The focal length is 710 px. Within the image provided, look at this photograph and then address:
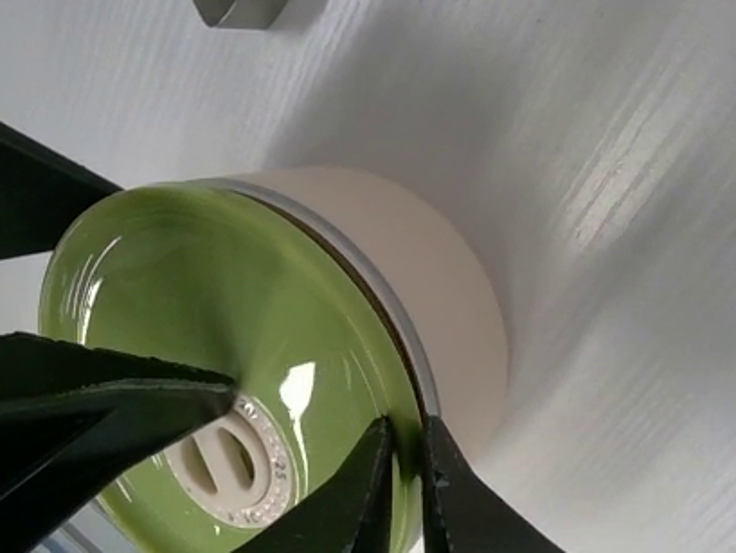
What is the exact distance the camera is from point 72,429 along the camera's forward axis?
13.6 cm

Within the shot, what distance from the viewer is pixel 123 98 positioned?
0.263 m

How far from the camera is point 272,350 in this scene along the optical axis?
0.523 feet

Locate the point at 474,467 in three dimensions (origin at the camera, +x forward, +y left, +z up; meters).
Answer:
(0.224, -0.035, -0.062)

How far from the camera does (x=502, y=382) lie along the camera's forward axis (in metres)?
0.208

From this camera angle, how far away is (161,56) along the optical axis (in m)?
0.250

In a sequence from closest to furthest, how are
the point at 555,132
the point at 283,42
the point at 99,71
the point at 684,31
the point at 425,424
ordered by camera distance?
the point at 425,424
the point at 684,31
the point at 555,132
the point at 283,42
the point at 99,71

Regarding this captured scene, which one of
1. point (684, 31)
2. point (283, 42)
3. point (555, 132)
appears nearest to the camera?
point (684, 31)

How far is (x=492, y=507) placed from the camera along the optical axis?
9.3 centimetres

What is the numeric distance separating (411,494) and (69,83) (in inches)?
8.24

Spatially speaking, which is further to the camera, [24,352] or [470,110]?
[470,110]

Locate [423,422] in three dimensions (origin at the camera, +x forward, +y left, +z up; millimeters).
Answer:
(147, -12, -31)

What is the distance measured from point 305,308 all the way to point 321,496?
58 mm

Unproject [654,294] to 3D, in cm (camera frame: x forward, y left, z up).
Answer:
(18.6, -7.8, -0.5)

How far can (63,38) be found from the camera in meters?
0.270

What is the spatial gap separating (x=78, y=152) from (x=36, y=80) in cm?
3.1

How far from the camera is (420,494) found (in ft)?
0.486

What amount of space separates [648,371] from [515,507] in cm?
6.4

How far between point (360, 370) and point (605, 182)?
0.289 feet

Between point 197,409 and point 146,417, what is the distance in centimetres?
1.5

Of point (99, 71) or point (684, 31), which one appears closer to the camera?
point (684, 31)

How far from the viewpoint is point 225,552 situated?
187 mm

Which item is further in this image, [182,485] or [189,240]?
[182,485]
